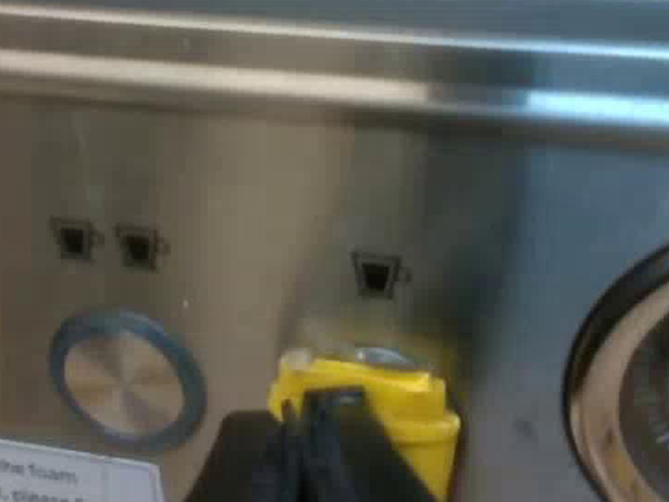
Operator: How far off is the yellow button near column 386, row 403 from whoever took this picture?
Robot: 12 centimeters
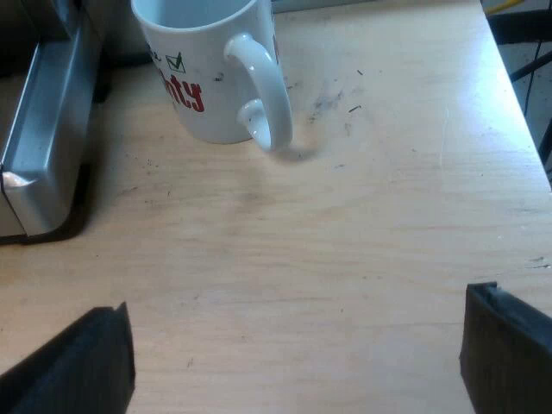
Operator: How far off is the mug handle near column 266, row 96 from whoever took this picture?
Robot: 30 centimeters
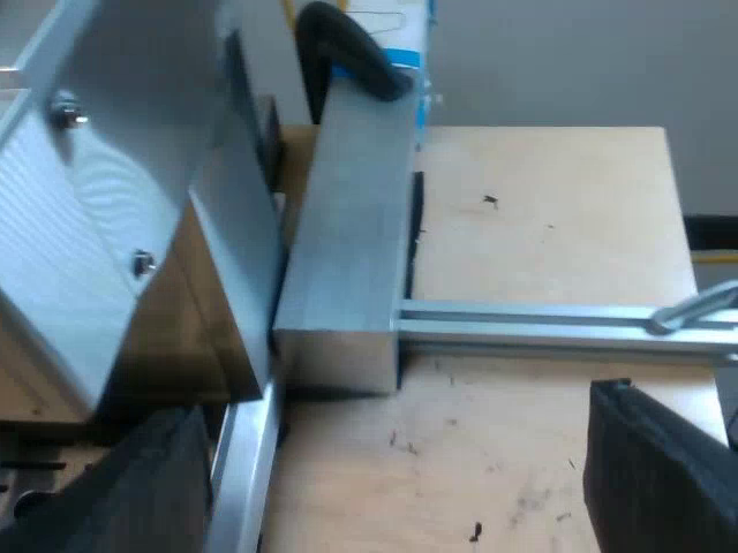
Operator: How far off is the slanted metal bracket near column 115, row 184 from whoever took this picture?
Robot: 25 centimeters
